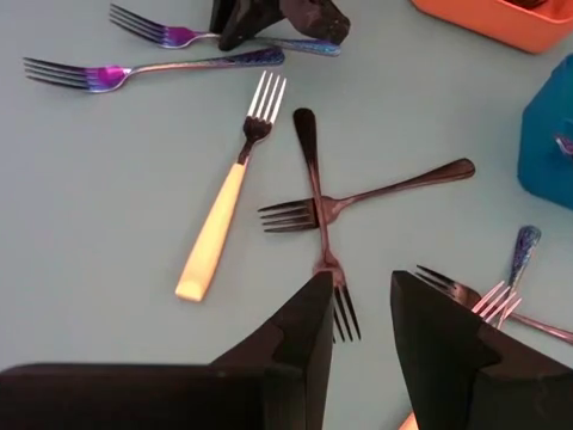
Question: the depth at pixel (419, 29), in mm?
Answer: 407 millimetres

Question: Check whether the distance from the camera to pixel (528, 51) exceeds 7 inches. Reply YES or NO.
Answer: YES

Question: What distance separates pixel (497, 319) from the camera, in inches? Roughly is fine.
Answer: 12 inches

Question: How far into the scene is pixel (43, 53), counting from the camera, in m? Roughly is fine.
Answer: 0.34 metres

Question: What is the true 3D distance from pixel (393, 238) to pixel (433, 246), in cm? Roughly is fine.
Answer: 4 centimetres

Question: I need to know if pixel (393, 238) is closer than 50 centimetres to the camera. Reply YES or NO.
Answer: YES

